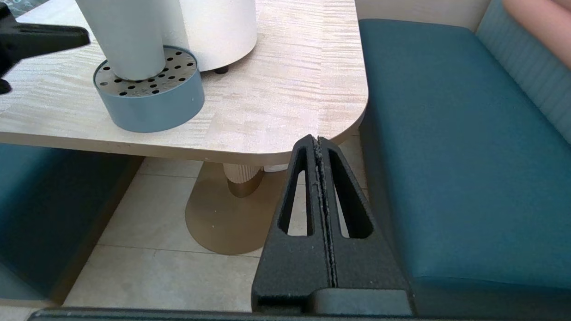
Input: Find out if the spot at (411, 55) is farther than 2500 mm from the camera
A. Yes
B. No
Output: B.
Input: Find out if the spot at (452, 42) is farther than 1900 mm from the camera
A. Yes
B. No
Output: B.
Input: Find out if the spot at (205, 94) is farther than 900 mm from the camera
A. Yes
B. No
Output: B.
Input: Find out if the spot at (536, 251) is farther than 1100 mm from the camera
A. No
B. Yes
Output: A.
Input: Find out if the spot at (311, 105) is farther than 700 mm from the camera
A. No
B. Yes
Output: A.
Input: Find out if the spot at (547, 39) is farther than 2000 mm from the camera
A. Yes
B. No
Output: B.
